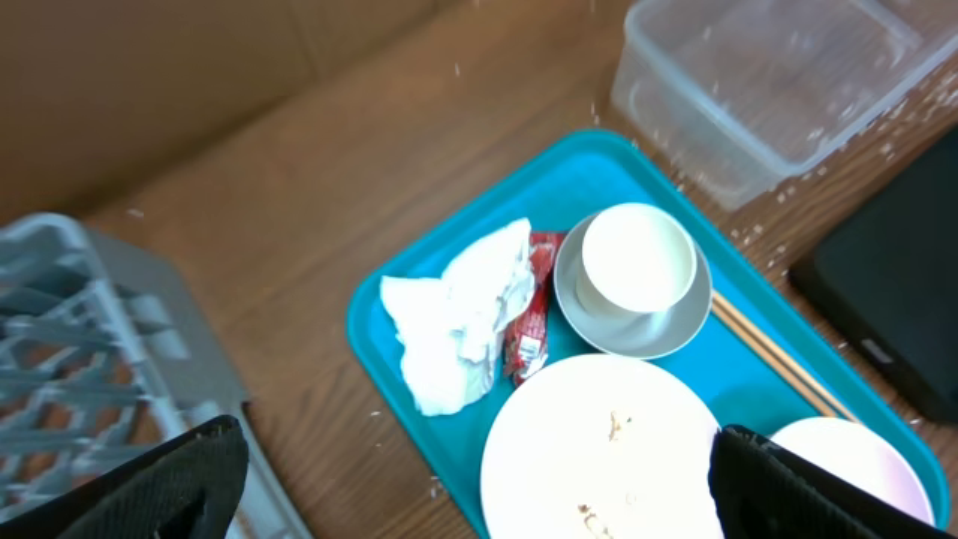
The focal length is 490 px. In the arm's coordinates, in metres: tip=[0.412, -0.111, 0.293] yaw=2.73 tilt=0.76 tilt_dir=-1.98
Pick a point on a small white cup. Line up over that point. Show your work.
Small white cup: at (636, 270)
Going straight down, the gripper lands at: (479, 429)
Offset right in the picture ≈ 0.108 m
Offset up in the picture ≈ 0.104 m
Picture right, in the arm's axes = (cos(yaw), sin(yaw)) = (cos(2.73), sin(2.73)) = (-0.916, 0.400)
Picture up, in the arm's axes = (-sin(yaw), cos(yaw)) = (-0.400, -0.916)
Move = offset right * picture right + offset up * picture up = 0.108 * (-0.916, 0.400) + 0.104 * (-0.400, -0.916) = (-0.141, -0.052) m
New position = tip + move = (0.412, -0.111) + (-0.141, -0.052) = (0.271, -0.163) m
Length of the move = sqrt((-0.141)^2 + (-0.052)^2) = 0.150 m
Lined up to begin with (within 0.02 m)? 0.150 >= 0.02, so no
